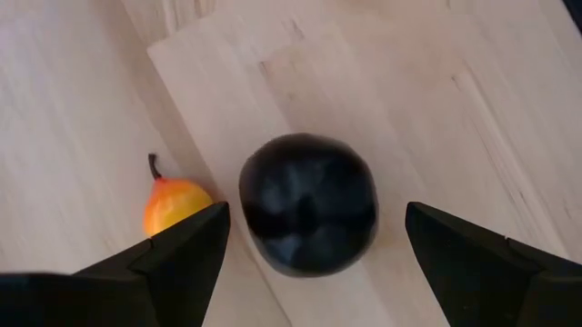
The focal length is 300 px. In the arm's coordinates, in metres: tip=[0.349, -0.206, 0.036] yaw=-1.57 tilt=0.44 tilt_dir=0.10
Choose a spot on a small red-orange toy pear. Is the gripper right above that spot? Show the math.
Small red-orange toy pear: at (178, 199)
Spot straight below the gripper: (320, 217)
Offset right in the image ≈ -0.060 m
Offset up in the image ≈ 0.006 m
Image right, in the arm's axes = (cos(yaw), sin(yaw)) = (cos(-1.57), sin(-1.57)) = (0.001, -1.000)
Image up, in the arm's axes = (-sin(yaw), cos(yaw)) = (1.000, 0.001)
Move = offset right × image right + offset up × image up = -0.060 × (0.001, -1.000) + 0.006 × (1.000, 0.001) = (0.006, 0.060) m
Goal = tip + move = (0.349, -0.206) + (0.006, 0.060) = (0.355, -0.146) m
Length of the move = √(0.006² + 0.060²) = 0.060 m
Lined up (within 0.02 m)? 0.060 ≥ 0.02, so no
